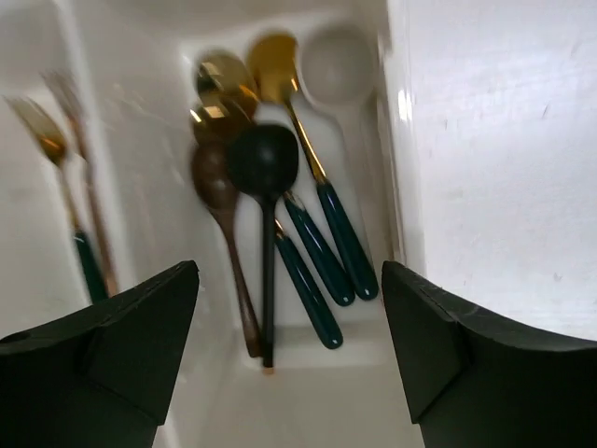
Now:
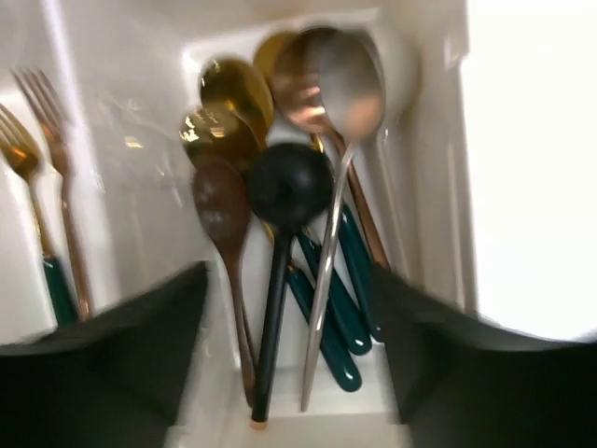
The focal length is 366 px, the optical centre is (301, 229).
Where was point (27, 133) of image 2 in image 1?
[57, 126]
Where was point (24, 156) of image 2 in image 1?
[56, 146]
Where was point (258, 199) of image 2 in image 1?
[246, 175]
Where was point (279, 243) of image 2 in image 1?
[265, 211]
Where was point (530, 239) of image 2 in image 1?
[491, 206]
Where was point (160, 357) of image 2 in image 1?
on the gripper
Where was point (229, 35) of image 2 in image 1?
[219, 34]
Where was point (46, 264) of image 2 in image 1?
[76, 239]
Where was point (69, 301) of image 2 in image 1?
[95, 270]
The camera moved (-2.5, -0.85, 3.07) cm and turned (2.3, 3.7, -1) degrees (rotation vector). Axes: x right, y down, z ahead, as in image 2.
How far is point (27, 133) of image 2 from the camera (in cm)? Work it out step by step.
Match in image 1: (57, 126)
Lens distortion: small
Corrected for the turn = (57, 126) rotated by (-2.3, -3.7, 1) degrees = (26, 133)
Disparity in x = 26 − 27 = -1 px, too small to triangulate
Estimated depth ≈ 23.5 cm
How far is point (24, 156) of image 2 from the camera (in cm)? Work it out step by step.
Match in image 1: (56, 146)
Lens distortion: small
Corrected for the turn = (56, 146) rotated by (-2.3, -3.7, 1) degrees = (24, 153)
Disparity in y = 153 − 156 = -3 px, too small to triangulate
Estimated depth ≈ 23.1 cm
